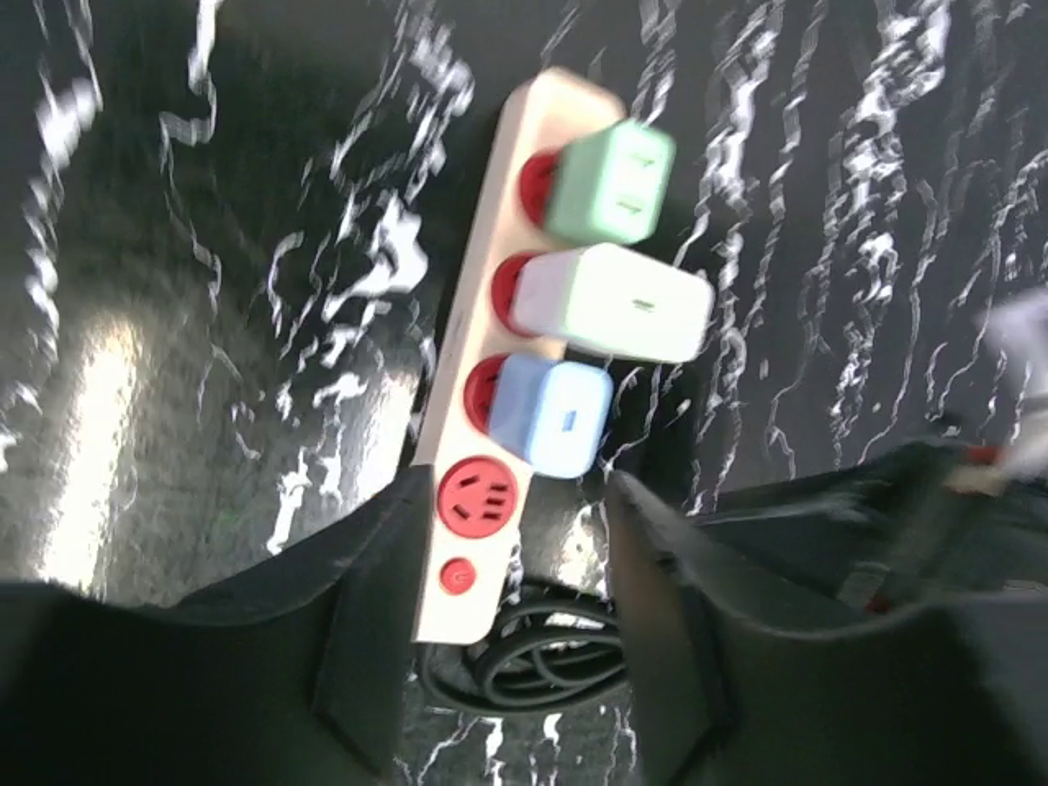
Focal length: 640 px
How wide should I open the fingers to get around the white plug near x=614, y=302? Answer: 4.0 cm
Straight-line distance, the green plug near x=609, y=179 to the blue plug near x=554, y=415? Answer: 8.7 cm
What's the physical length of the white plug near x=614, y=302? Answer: 7.5 cm
